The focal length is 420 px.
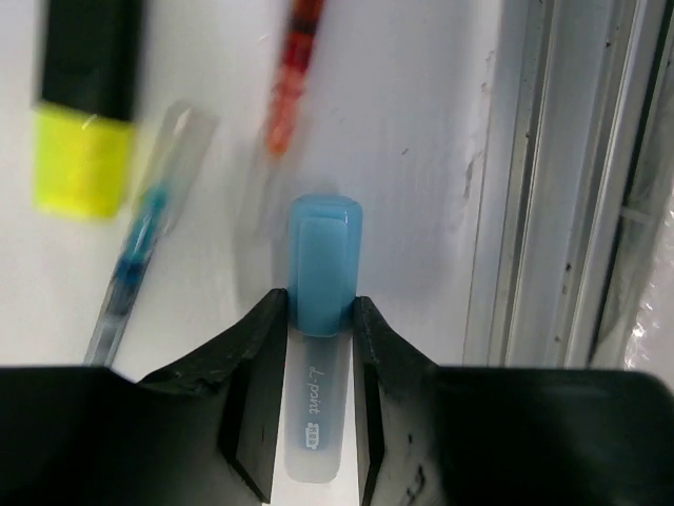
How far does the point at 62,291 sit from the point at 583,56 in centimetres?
20.5

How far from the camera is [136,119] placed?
13.5cm

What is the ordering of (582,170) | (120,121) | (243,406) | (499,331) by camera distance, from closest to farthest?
(243,406) → (120,121) → (582,170) → (499,331)

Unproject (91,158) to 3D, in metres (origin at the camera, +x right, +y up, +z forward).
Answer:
(-0.076, 0.030, 0.126)

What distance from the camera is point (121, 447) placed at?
0.041 metres

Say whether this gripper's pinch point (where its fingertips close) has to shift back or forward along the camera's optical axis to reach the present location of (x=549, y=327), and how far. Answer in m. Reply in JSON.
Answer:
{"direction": "forward", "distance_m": 0.023}

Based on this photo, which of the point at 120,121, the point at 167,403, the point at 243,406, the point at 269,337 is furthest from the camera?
the point at 120,121

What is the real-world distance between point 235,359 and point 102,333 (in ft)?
0.325

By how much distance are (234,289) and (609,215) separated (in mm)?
147

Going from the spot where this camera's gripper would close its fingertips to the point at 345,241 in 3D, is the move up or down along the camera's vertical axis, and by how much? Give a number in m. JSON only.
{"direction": "up", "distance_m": 0.021}

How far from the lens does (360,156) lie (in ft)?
0.471

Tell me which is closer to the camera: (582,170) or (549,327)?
(582,170)

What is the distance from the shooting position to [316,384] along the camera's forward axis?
0.148 meters

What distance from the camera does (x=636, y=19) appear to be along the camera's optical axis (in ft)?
0.440

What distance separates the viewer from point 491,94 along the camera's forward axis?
0.453ft

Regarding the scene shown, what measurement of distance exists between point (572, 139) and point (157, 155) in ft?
0.474

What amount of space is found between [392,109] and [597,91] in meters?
0.071

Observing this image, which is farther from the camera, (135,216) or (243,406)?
(135,216)

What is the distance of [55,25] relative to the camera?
11.4cm

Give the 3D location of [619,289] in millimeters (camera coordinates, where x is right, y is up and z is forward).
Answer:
(115, -13, 167)

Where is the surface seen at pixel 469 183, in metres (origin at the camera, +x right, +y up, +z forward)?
(0.048, 0.026, 0.149)

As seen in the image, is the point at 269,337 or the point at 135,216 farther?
the point at 135,216

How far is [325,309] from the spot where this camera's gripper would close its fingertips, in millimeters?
14

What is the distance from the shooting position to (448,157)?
0.145m

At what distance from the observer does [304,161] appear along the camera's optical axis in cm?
14.3

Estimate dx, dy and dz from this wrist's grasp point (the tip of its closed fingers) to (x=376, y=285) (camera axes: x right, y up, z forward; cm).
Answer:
(2.1, 0.6, 1.2)

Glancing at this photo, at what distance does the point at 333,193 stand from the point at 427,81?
48 mm
